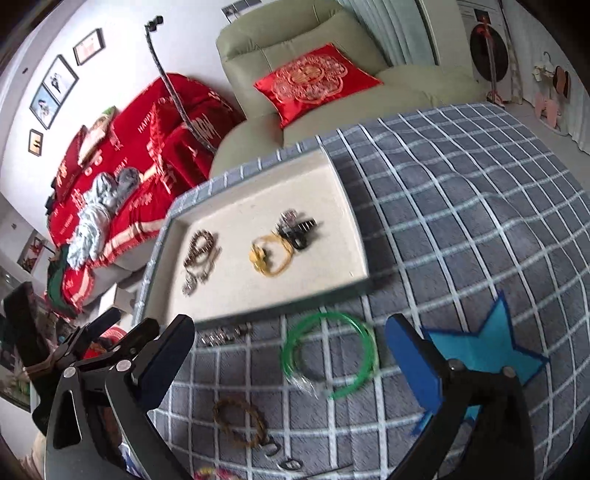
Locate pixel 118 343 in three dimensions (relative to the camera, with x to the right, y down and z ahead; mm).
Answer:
(-134, 72, 130)

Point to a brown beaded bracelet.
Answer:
(240, 425)

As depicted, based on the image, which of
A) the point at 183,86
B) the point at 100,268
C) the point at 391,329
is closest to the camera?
the point at 391,329

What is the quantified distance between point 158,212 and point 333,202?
3.111 ft

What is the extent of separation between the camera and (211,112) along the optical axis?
1022mm

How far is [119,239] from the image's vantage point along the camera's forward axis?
3.298ft

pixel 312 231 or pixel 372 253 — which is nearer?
pixel 372 253

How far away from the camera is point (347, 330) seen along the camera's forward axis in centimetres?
17.7

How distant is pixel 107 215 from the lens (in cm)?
104.6

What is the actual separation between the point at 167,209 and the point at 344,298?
97.8 centimetres

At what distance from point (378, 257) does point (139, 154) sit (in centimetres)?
164.4

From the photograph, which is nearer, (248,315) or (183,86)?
(248,315)

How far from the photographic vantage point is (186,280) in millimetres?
293

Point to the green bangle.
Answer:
[328,354]

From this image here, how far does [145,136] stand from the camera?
114.3cm

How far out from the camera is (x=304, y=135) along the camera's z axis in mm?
604

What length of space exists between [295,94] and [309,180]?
0.599 meters

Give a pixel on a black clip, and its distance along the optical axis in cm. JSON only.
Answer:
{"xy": [300, 231], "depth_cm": 23.8}

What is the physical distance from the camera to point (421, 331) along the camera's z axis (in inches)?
5.85

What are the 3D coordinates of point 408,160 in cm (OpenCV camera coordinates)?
(15.4, -11.9, 24.7)
